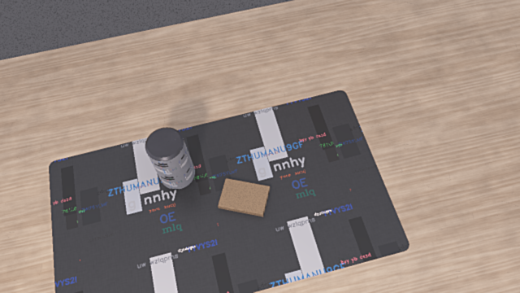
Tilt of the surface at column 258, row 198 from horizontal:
0°
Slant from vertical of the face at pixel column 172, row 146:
90°
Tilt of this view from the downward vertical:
30°
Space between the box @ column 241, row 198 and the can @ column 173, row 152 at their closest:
2.4 inches
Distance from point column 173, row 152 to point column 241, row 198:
6.2 inches
